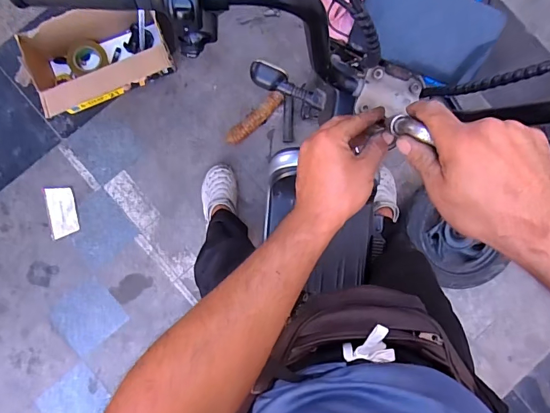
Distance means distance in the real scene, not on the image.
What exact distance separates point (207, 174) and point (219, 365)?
1.08 m

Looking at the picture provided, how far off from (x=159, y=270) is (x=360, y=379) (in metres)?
1.10

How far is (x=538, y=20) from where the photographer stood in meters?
1.48

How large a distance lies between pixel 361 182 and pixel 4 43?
5.177ft

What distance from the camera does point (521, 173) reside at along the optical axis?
0.30 metres

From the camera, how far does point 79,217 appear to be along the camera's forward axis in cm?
139.7

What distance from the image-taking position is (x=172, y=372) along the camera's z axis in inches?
12.87

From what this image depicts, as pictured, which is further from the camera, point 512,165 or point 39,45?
point 39,45

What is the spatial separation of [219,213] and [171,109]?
16.32 inches

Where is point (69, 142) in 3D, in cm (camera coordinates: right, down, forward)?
(-70.3, -22.0, 141.2)

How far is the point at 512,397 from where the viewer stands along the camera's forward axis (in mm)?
1389

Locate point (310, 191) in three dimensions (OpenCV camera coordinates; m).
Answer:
(0.035, -0.015, 0.413)

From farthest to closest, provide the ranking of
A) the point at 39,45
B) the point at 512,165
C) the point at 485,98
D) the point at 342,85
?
the point at 485,98, the point at 39,45, the point at 342,85, the point at 512,165

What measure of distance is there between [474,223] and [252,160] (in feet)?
3.79

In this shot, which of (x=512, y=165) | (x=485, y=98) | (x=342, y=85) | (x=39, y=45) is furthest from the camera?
(x=485, y=98)

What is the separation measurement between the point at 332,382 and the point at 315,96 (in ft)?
1.34

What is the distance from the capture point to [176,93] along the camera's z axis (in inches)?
55.92

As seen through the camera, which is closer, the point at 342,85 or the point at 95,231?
the point at 342,85

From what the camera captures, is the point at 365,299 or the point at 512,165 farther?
the point at 365,299

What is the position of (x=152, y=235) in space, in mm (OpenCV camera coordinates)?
(-411, 96, 1389)

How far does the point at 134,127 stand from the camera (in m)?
1.43

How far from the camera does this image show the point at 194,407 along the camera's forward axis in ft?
1.07

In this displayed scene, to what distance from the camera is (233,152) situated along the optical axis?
1.43 meters
